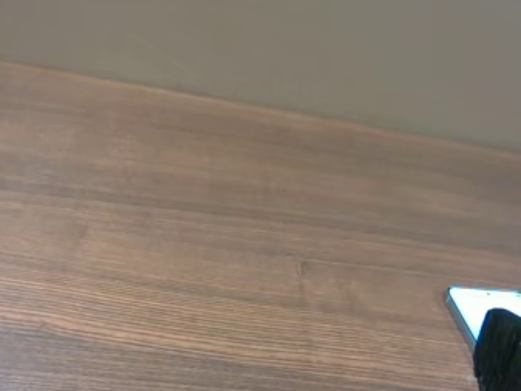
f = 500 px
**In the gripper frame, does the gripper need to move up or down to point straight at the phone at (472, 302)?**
It's down in the gripper's frame.

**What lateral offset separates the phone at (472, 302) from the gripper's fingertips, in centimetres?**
For the phone at (472, 302): 17.8cm right.

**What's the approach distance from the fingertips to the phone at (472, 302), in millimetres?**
Something like 218mm.

